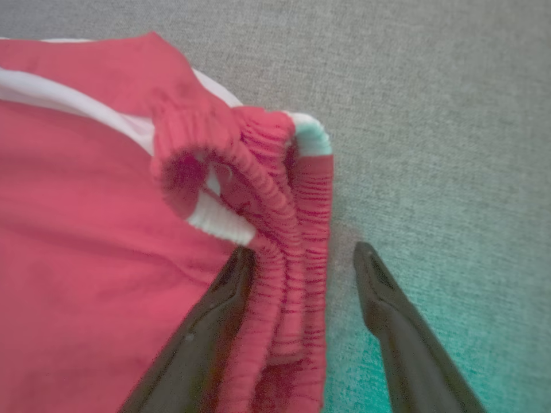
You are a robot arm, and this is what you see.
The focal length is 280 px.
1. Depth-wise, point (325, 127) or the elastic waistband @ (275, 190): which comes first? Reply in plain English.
That would be the elastic waistband @ (275, 190).
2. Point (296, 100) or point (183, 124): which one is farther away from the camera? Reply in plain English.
Point (296, 100) is deeper.
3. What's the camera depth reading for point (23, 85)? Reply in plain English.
Roughly 12.0 cm.
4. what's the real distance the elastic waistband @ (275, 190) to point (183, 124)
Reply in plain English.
It's about 2.8 cm.
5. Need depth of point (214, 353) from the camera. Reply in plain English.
Around 6.8 cm.
